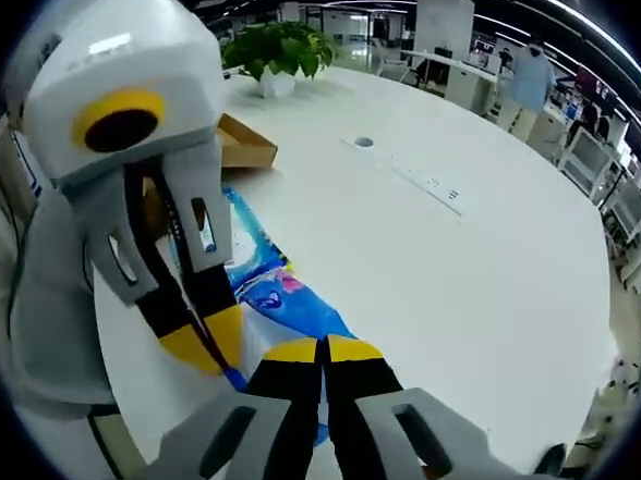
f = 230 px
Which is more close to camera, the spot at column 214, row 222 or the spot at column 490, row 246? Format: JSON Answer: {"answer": "spot at column 214, row 222"}
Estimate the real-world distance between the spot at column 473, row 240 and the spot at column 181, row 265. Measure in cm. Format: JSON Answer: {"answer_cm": 34.5}
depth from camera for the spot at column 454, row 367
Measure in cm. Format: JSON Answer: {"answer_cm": 18.6}
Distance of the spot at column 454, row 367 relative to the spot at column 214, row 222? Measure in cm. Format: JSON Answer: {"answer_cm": 25.5}
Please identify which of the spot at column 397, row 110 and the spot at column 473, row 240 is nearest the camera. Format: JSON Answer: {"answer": "spot at column 473, row 240"}
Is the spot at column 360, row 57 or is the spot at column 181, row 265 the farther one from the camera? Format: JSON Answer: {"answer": "spot at column 360, row 57"}
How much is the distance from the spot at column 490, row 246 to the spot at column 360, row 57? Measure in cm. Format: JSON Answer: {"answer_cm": 570.3}
